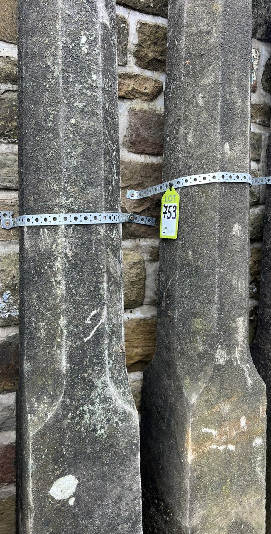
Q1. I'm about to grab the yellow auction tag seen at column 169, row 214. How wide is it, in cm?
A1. The yellow auction tag seen at column 169, row 214: about 3.3 cm.

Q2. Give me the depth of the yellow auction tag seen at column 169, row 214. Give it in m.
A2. 1.233 m.

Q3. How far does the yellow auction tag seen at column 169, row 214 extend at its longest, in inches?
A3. Roughly 3.9 in.

